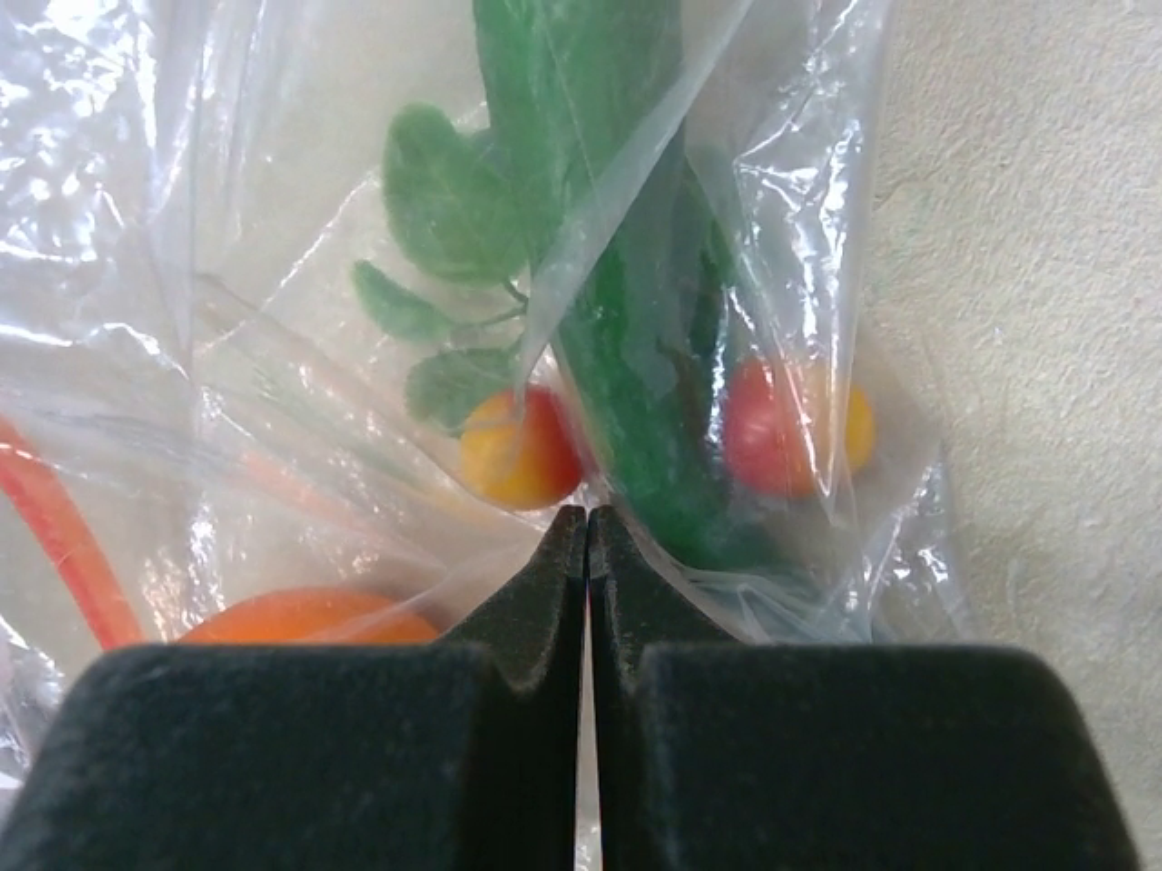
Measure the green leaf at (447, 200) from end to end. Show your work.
Actual size ≈ 4.0 cm
Edges: (420, 105), (472, 284)
Size in pixels = √((472 - 420)² + (284 - 105)²) = 186 px
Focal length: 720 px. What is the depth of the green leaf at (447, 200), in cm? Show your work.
Depth = focal length · actual size / size in pixels = 720 · 4.0 / 186 = 15.5 cm
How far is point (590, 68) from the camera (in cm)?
12.0
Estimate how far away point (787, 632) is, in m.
0.14
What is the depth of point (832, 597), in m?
0.13
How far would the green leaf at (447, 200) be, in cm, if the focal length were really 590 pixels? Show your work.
Depth = focal length · actual size / size in pixels = 590 · 4.0 / 186 = 12.7 cm
